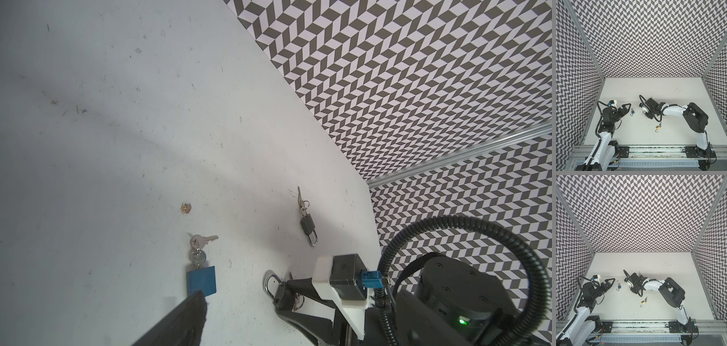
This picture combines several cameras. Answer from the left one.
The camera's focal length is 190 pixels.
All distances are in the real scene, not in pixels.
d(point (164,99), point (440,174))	97 centimeters
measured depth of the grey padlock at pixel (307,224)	37 centimeters
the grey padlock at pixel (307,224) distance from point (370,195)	70 centimeters
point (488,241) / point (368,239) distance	41 centimeters
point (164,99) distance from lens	21 centimeters
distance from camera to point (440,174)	83 centimeters
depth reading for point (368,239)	70 centimeters
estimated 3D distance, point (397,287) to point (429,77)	55 centimeters
